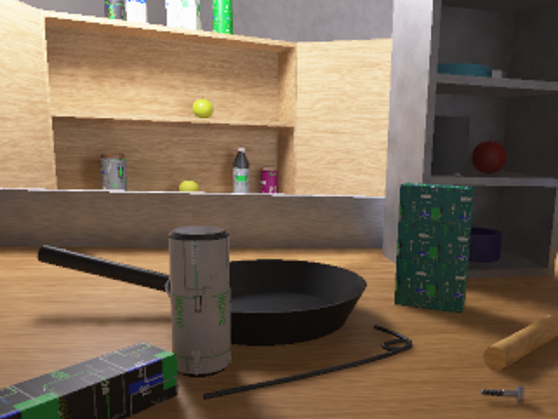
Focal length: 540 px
The camera sees the box near (25, 412) at a depth of 38 cm.
From the lens, the pan near (252, 294) is about 75 cm away.
The surface at (86, 379) and the surface at (524, 207) differ in depth, and the closer of them is the surface at (86, 379).
In this photo, of the surface at (327, 103) and the surface at (14, 369), the one closer to the camera is the surface at (14, 369).
